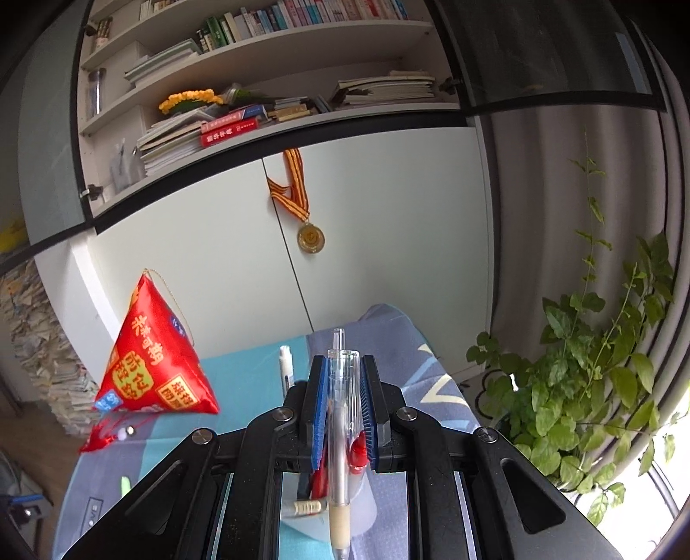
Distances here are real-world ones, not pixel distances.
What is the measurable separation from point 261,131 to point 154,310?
1.368 feet

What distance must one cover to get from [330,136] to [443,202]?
0.304 meters

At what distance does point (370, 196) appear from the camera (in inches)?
21.73

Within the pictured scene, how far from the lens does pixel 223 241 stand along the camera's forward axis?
53.6 cm

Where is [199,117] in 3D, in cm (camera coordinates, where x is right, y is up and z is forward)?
(-34.5, 42.8, 47.0)

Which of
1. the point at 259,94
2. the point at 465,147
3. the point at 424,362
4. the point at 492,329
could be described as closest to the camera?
the point at 424,362

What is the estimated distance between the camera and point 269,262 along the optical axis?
1.886ft

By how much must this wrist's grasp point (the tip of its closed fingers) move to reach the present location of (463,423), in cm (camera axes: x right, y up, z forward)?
(11.8, -9.1, 9.3)

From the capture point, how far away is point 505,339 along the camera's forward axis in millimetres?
779

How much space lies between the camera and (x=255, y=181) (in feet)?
1.636

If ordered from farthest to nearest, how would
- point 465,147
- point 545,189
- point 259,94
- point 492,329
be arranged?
point 492,329 → point 259,94 → point 465,147 → point 545,189

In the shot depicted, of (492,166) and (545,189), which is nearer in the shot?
(545,189)

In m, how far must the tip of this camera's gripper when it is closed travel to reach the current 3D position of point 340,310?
0.526

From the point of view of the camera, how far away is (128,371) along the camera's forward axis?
24.9 centimetres

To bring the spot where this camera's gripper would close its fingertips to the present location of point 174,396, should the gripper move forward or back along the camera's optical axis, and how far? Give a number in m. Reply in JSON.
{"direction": "forward", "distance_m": 0.144}

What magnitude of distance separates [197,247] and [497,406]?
736 mm

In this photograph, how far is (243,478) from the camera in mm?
51

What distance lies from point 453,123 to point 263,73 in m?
0.572

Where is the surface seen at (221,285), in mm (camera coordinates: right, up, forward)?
(-284, 20, 576)

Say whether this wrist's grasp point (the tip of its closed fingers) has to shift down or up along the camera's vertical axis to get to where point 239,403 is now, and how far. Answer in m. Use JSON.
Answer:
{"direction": "down", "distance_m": 0.109}

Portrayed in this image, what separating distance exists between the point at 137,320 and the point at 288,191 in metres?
0.383

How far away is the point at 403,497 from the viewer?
173 millimetres

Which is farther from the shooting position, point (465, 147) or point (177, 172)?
point (465, 147)

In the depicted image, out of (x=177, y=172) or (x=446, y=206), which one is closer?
(x=177, y=172)

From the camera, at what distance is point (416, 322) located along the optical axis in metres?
0.709

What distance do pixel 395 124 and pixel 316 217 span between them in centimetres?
28.7

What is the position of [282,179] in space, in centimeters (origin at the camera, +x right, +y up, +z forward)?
(-12.5, 23.8, 50.6)
